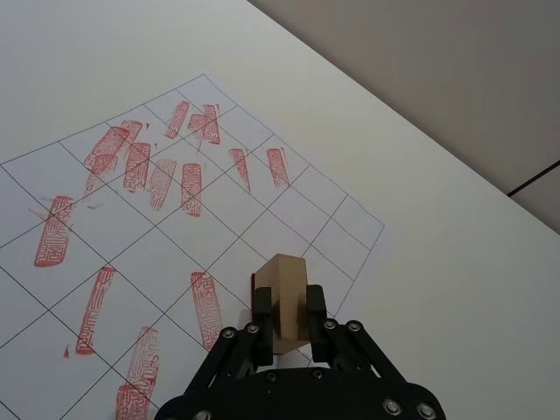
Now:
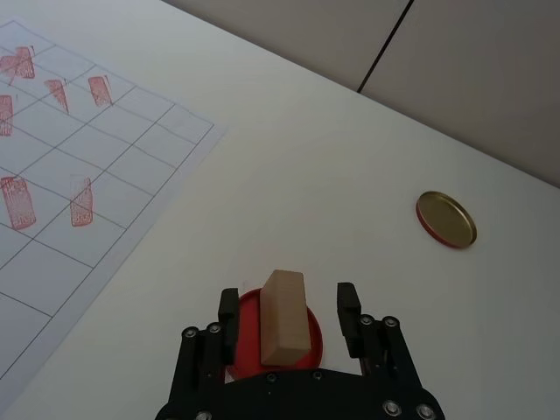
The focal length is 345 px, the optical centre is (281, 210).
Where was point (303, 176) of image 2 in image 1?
[469, 304]
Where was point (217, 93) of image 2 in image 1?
[385, 184]
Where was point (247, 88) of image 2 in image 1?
[411, 182]
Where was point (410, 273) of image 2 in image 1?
out of view
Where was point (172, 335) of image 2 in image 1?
out of view
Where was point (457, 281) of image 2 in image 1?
out of view
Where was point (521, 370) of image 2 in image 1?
out of view
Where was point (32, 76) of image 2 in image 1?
[218, 141]
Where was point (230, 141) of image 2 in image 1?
[400, 249]
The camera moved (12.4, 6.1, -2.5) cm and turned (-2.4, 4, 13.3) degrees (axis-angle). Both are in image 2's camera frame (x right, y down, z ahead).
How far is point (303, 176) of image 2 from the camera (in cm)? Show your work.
Match in image 1: (469, 304)
Lens distortion: small
With the camera's turn undone = (469, 304) rotated by (2.4, -4, -13.3) degrees = (452, 245)
Shift in x = 452 - 303 = 149 px
Pixels from centre = 452 - 281 = 171 px
Depth = (focal length × move right - pixels from centre × move ahead) / shift = (345 × 12.4 - 171 × (-2.5)) / 149 = (4278 - (-427.5)) / 149 = 4705.5 / 149 = 31.6 cm
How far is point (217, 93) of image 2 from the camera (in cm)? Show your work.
Match in image 1: (385, 184)
Lens distortion: small
With the camera's turn undone = (385, 184) rotated by (2.4, -4, -13.3) degrees = (350, 150)
Shift in x = 350 - 217 = 133 px
Pixels from centre = 350 - 281 = 69 px
Depth = (focal length × move right - pixels from centre × move ahead) / shift = (345 × 12.4 - 69 × (-2.5)) / 133 = (4278 - (-172.5)) / 133 = 4450.5 / 133 = 33.5 cm
